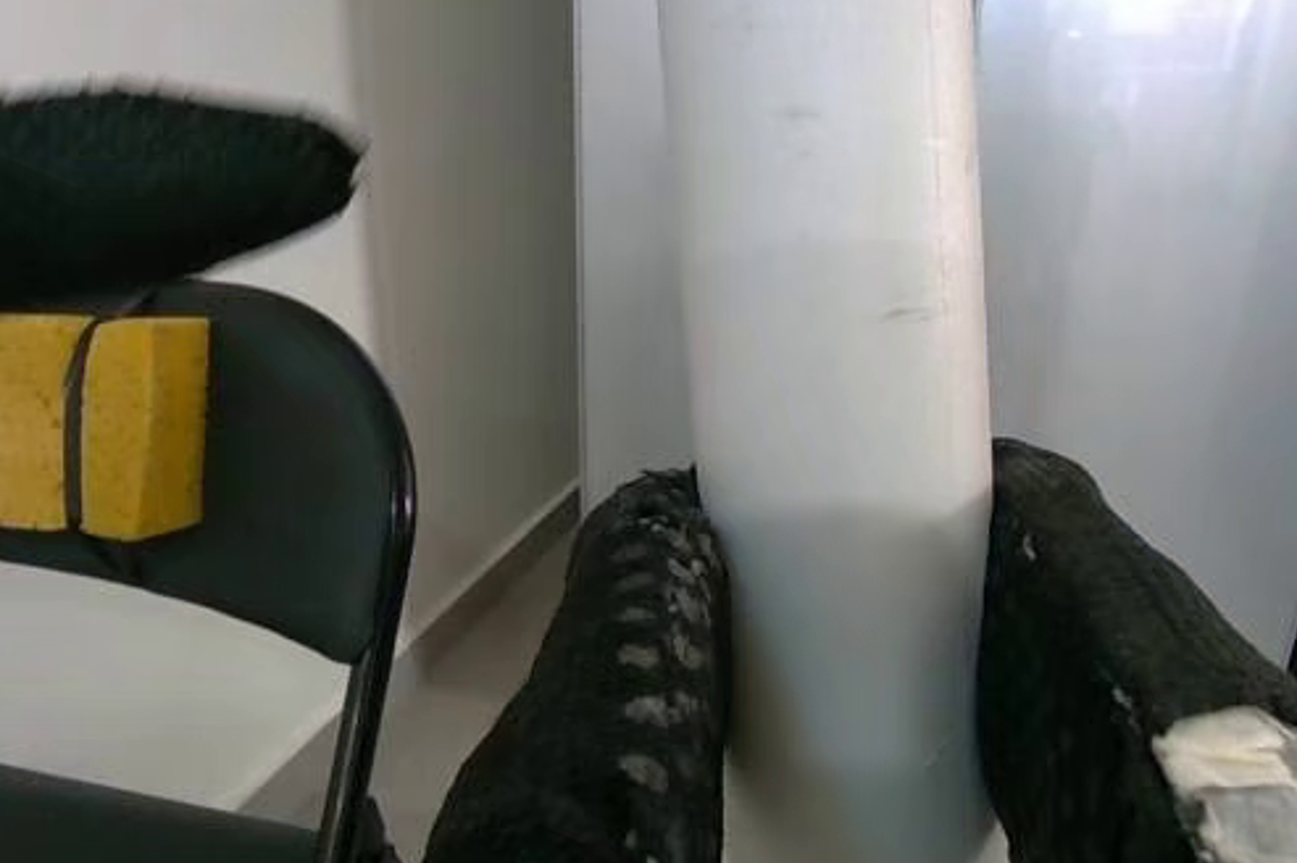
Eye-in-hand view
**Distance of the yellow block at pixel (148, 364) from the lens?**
56.8 centimeters

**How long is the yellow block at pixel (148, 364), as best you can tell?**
11.8 centimeters

